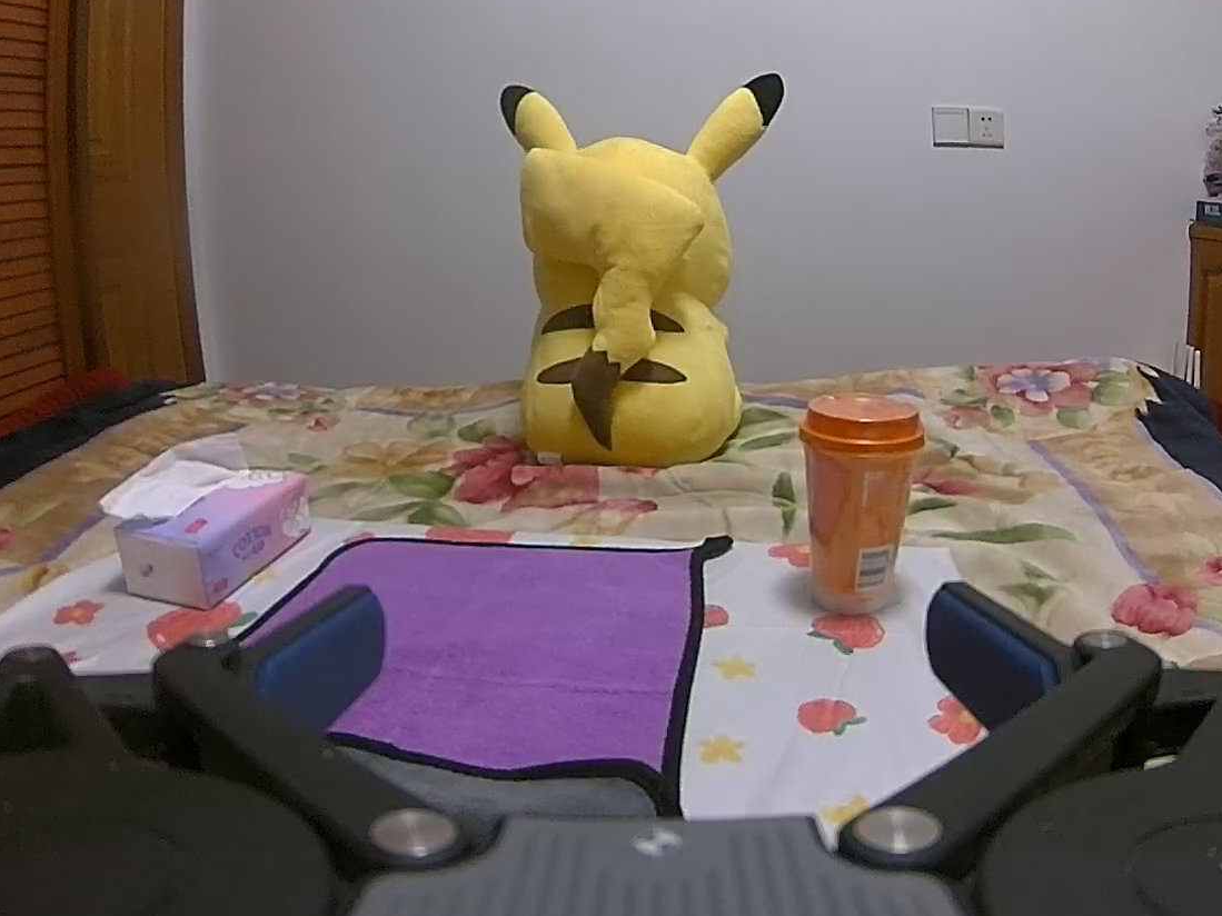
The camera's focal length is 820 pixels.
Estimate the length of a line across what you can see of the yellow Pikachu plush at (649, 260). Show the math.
Physical span ≈ 35.3 cm
Endpoints: (644, 141), (658, 465)
Apparent span = √((658 - 644)² + (465 - 141)²) = 324 px
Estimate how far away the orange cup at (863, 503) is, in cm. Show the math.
Physical span ≈ 6.4 cm
Endpoints: (807, 503), (906, 503)
Apparent span = 906 - 807 = 99 px
Distance = focal length × physical span / apparent span = 820 × 6.4 / 99 = 53.0 cm
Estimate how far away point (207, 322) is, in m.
2.014
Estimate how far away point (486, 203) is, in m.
1.862
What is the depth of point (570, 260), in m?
0.843
